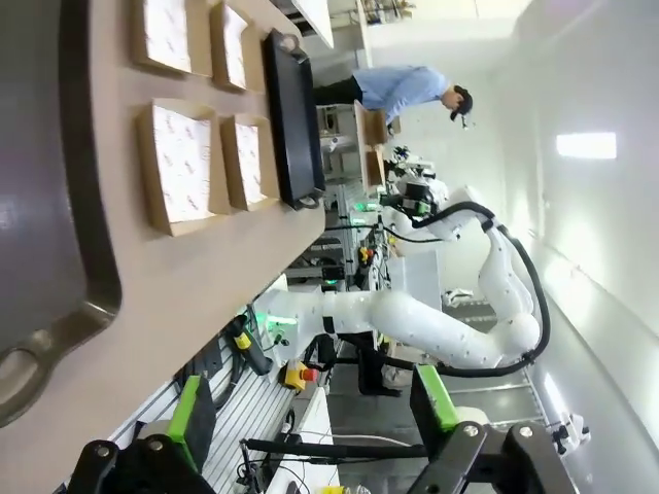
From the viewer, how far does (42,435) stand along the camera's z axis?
20.3 centimetres

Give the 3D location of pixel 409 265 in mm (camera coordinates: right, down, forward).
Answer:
(638, 78, 2702)

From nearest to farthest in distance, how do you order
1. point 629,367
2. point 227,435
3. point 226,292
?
1. point 226,292
2. point 227,435
3. point 629,367

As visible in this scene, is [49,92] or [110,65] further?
[110,65]

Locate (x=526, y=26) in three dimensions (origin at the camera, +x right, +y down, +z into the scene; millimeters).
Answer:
(2391, -2676, 3328)

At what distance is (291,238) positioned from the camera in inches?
31.97

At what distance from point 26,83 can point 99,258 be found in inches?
6.36

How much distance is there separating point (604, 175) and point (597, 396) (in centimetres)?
174.8

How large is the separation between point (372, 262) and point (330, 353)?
742mm

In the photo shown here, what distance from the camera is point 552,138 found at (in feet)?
10.594

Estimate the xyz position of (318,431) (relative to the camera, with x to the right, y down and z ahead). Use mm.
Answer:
(-14, 596, 1159)

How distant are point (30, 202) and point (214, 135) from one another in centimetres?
28.4

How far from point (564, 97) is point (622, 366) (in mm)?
2449

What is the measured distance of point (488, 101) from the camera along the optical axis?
13.462 feet

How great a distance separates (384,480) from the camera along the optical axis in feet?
10.898

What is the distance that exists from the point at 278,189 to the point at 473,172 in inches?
172.10

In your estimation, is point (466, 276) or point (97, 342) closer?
point (97, 342)

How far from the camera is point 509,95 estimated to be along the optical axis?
391.5 cm

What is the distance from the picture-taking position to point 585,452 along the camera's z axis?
222.9cm

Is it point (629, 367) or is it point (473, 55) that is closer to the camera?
point (629, 367)

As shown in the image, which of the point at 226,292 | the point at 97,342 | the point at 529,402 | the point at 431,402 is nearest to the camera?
the point at 431,402

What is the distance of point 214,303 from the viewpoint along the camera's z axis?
1.611 feet

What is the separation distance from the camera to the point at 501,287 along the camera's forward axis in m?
0.870
